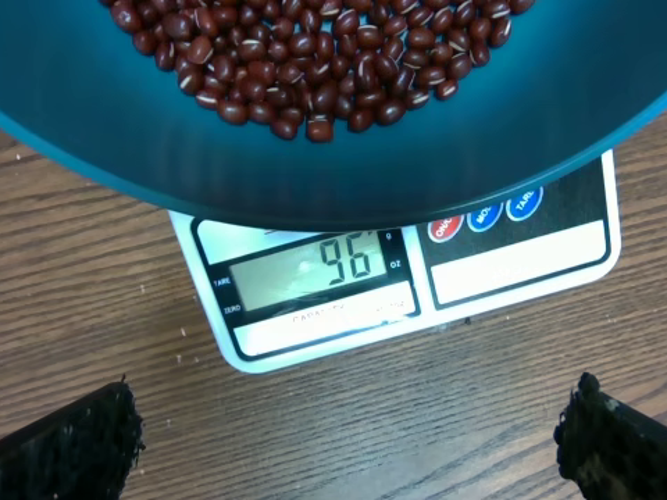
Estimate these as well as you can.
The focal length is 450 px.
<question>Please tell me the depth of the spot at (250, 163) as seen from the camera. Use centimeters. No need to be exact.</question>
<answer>10 centimeters</answer>
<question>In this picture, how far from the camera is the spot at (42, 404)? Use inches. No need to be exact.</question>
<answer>7 inches</answer>
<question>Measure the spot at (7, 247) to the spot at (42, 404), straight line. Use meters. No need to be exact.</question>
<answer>0.06 meters</answer>
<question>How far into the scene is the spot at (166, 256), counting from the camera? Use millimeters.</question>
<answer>176 millimeters</answer>
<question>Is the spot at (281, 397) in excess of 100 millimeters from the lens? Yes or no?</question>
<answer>yes</answer>
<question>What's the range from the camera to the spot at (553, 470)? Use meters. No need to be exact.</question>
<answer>0.19 meters</answer>
